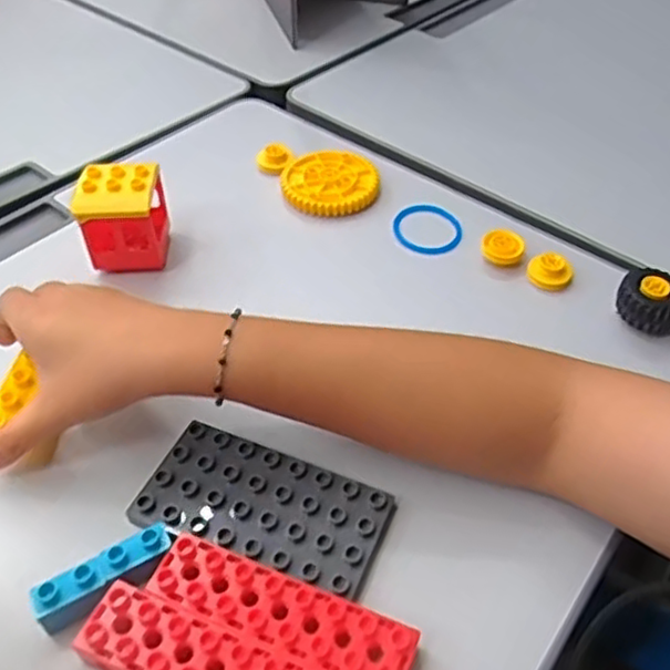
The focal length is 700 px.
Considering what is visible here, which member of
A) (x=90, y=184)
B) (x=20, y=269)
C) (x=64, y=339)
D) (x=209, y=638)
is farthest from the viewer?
(x=20, y=269)

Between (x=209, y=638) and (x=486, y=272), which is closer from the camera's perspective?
(x=209, y=638)

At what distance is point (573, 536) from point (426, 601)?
8.5 centimetres

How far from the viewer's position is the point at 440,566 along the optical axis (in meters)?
0.376

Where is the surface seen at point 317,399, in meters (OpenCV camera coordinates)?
(-0.008, 0.033, 0.378)

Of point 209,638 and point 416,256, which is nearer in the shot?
point 209,638

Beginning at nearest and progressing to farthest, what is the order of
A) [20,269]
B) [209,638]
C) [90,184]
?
1. [209,638]
2. [90,184]
3. [20,269]

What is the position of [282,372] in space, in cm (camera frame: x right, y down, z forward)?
(-2.6, 1.8, 37.0)

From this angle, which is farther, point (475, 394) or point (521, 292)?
point (521, 292)

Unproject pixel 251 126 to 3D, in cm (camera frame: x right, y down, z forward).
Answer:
(-7.8, -20.0, 66.5)

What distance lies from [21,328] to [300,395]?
0.505 ft

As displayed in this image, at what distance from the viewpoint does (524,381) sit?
1.187 feet

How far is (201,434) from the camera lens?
420mm

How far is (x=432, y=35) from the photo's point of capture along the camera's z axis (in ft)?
2.597

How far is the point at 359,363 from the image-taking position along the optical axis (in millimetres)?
374

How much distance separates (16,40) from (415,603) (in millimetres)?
794

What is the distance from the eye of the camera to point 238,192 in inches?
23.37

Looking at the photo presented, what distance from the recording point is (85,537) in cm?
40.0

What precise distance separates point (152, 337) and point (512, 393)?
188 mm

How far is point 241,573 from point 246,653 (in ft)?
0.118

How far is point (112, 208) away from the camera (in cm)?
47.9

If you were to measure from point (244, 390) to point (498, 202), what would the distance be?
0.300m

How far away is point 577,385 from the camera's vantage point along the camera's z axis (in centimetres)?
35.5
